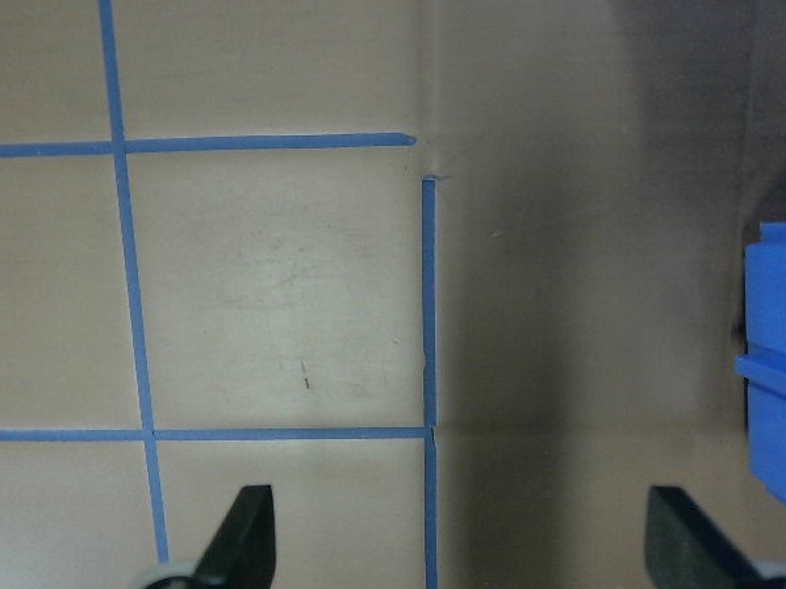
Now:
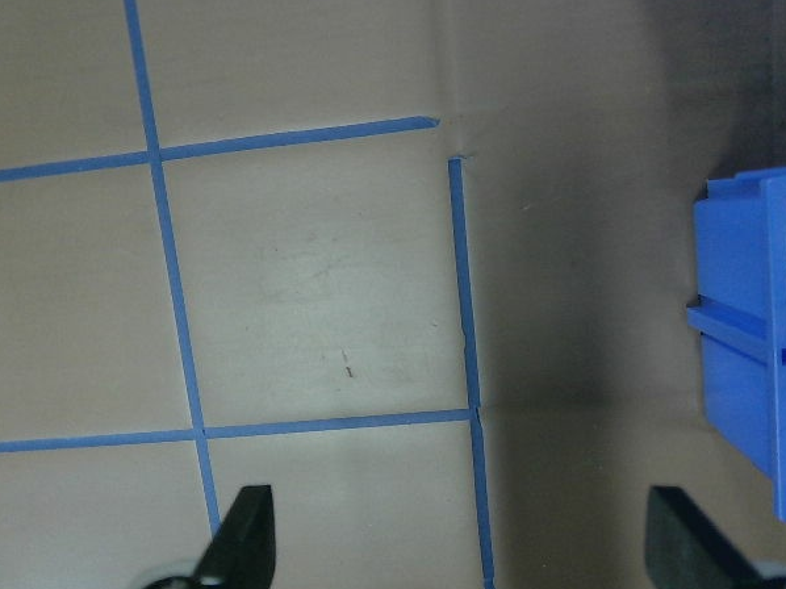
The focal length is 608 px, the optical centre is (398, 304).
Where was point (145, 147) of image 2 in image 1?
[109, 137]
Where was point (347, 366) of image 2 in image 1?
[305, 377]
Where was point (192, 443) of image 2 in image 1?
[140, 444]
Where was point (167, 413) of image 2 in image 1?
[116, 412]
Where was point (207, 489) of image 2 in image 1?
[152, 491]
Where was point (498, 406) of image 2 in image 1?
[453, 427]
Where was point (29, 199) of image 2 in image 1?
out of view
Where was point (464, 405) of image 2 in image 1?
[420, 423]
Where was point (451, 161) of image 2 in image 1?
[425, 180]
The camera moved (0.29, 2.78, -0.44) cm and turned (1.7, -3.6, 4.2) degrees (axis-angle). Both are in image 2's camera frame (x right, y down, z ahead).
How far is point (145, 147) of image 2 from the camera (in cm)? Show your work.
Same point in image 1: (109, 137)
Lens distortion: small
Without the rotation = (109, 137) rotated by (-1.7, 3.6, -4.2) degrees = (146, 180)
Shift in y = 180 - 147 = 33 px
Pixels from centre = 180 - 304 = -124 px
Depth = (focal length · move down - pixels from centre · move ahead) / shift = (608 · 2.78 - (-124) · (-0.44)) / 33 = (1690.24 - 54.56) / 33 = 1635.68 / 33 = 49.6 cm
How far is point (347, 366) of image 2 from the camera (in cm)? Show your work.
Same point in image 1: (305, 377)
Lens distortion: small
Without the rotation = (305, 377) rotated by (-1.7, 3.6, -4.2) degrees = (350, 400)
Shift in y = 400 - 366 = 34 px
Pixels from centre = 400 - 304 = 96 px
Depth = (focal length · move down - pixels from centre · move ahead) / shift = (608 · 2.78 - 96 · (-0.44)) / 34 = (1690.24 - (-42.24)) / 34 = 1732.48 / 34 = 51.0 cm
